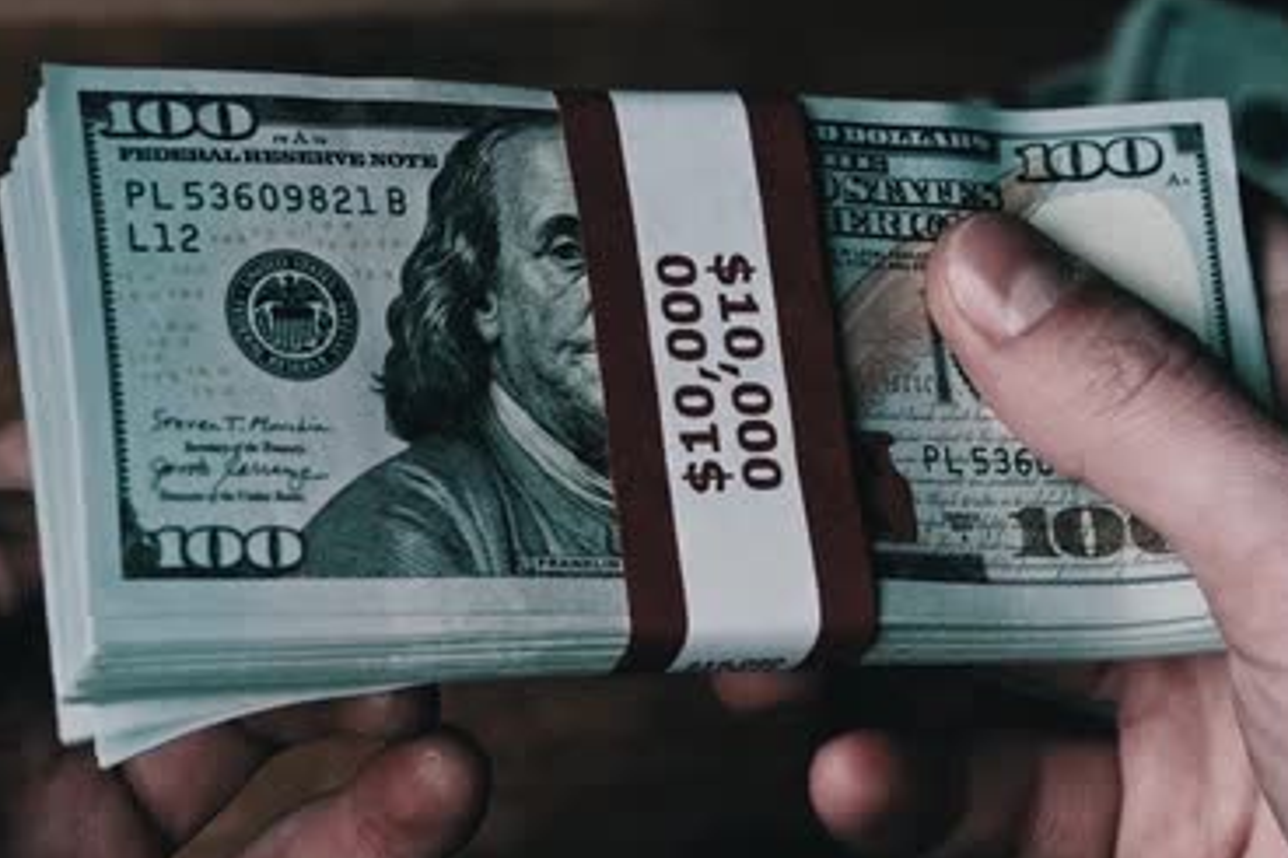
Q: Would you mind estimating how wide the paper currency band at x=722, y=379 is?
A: ~2.9 centimeters.
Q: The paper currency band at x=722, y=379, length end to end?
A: ~7.2 centimeters.
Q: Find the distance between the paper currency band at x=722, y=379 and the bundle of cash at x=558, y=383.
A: ~2.1 centimeters.
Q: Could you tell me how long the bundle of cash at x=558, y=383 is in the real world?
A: ~15.4 centimeters.
